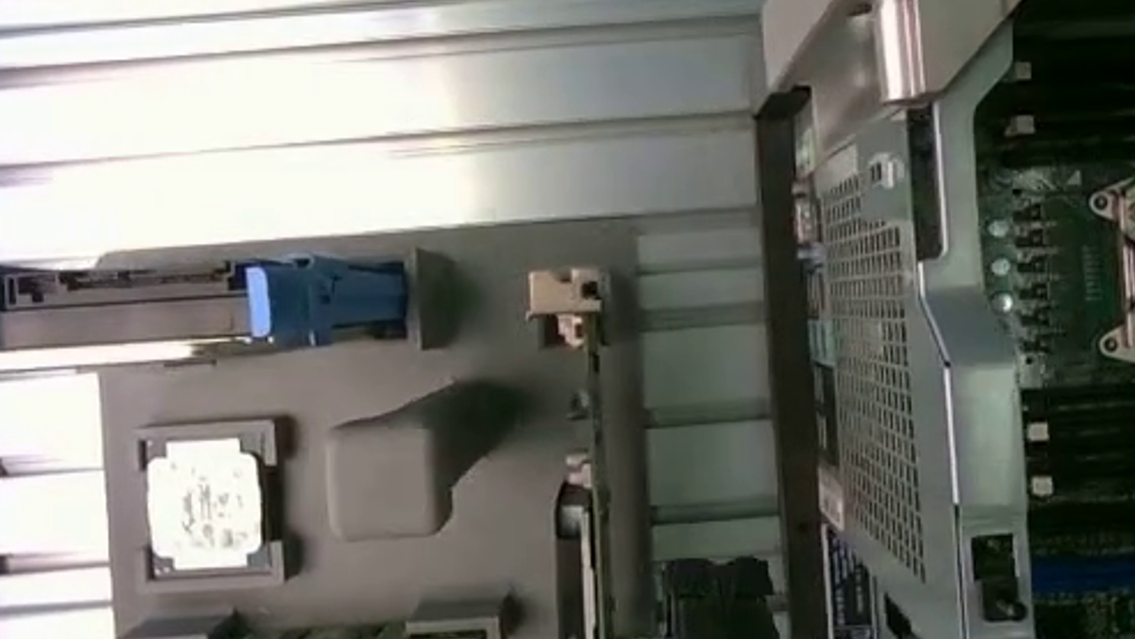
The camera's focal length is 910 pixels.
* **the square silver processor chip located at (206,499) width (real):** 4.4 centimetres
